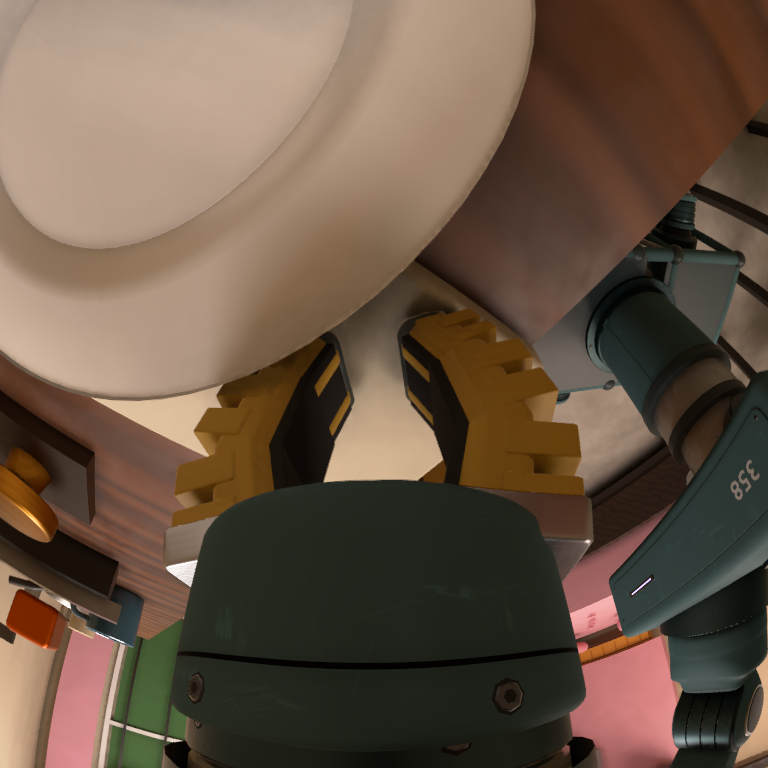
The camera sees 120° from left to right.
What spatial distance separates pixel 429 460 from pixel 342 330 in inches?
3.01

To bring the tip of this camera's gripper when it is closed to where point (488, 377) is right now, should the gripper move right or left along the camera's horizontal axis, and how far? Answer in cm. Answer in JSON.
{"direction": "right", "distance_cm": 2.8}

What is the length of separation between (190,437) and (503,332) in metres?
0.143

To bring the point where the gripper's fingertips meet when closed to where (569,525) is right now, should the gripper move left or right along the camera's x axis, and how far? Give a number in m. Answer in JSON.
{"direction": "right", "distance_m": 0.033}

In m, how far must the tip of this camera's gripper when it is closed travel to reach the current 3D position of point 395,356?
0.014

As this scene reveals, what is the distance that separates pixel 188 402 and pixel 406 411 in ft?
0.301

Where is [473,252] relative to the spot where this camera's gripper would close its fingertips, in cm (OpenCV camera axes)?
(3.4, -4.4, 0.2)

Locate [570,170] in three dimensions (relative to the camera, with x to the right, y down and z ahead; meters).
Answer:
(0.063, -0.073, 0.099)

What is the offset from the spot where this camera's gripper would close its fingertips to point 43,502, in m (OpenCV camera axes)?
(-0.234, 0.085, 0.050)

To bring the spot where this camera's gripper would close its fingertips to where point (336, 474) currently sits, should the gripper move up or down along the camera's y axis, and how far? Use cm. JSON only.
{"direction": "down", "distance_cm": 4.5}

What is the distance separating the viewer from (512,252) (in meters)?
0.120

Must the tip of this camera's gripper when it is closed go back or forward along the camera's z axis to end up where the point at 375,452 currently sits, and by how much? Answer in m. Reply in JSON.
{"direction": "forward", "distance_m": 0.042}

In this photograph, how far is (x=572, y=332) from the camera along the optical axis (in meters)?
0.548

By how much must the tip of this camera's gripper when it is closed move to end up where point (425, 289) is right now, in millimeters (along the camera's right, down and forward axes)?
(16, -27, -7)

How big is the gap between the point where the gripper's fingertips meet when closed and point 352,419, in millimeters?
34

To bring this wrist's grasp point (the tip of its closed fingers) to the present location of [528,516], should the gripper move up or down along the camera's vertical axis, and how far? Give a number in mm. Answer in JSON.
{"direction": "down", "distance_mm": 22}

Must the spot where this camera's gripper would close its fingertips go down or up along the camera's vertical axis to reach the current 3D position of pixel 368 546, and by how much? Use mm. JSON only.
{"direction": "down", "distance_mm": 20}

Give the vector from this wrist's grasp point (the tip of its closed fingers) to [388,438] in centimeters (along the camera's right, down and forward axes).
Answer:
(0.5, 2.5, 3.6)

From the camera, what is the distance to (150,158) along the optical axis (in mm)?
73

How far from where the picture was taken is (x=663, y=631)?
289 mm
